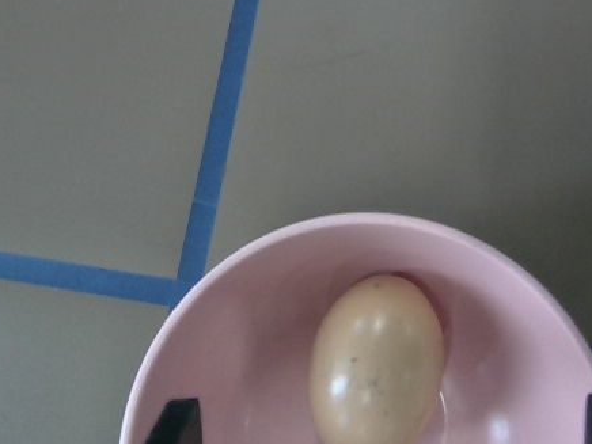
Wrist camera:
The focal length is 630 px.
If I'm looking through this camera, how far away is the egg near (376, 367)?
Roughly 195 mm from the viewpoint.
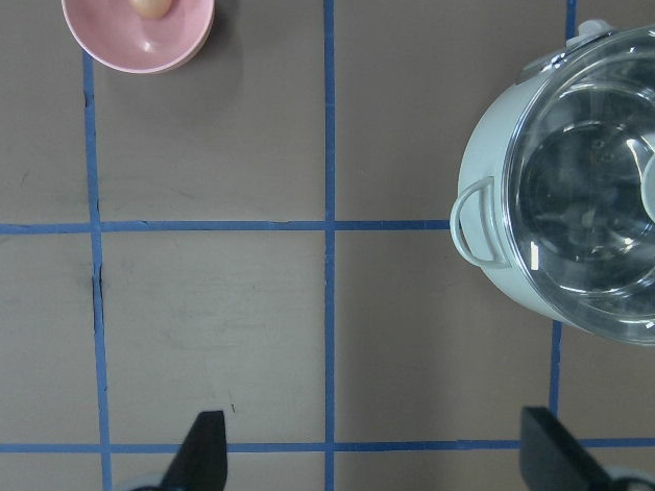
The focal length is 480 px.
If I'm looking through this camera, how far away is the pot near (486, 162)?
Roughly 402 mm from the viewpoint.
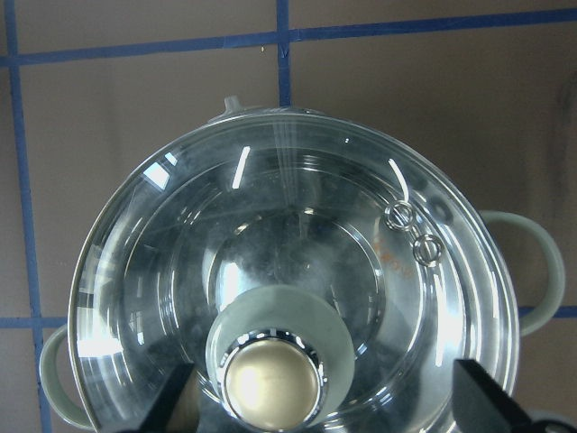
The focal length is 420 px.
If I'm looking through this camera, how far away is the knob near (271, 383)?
Roughly 166 mm from the viewpoint.
